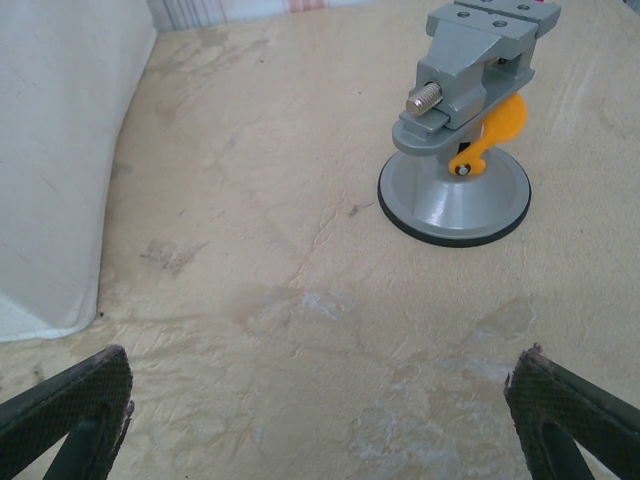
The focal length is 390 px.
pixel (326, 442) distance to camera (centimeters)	14.0
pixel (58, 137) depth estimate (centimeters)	19.0
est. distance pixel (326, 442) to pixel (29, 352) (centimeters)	14.2
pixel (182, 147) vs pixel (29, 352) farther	pixel (182, 147)
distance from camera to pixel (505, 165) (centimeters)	19.4
